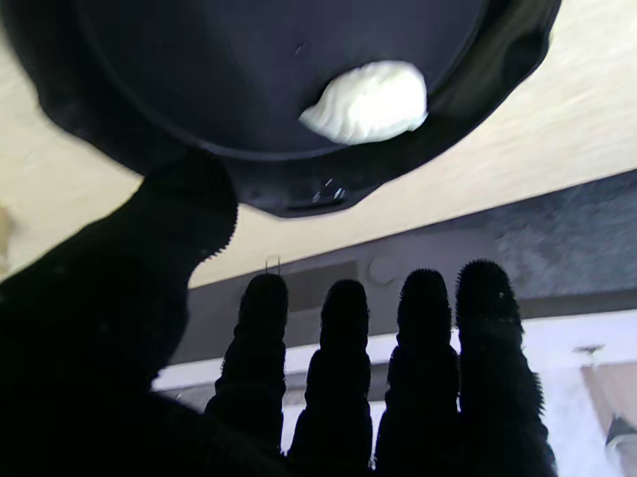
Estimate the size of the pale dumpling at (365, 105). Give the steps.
Physical span: about 7.1 cm
Opposite edges: (307, 126), (425, 84)
Apparent span = sqrt((425 - 307)^2 + (126 - 84)^2) = 125 px
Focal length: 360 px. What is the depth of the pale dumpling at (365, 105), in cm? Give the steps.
Depth = focal length * physical span / apparent span = 360 * 7.1 / 125 = 20.4 cm
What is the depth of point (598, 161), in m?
0.341
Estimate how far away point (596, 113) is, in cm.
27.1
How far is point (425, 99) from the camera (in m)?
0.222
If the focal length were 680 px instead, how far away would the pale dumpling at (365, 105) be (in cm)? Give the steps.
Depth = focal length * physical span / apparent span = 680 * 7.1 / 125 = 38.6 cm
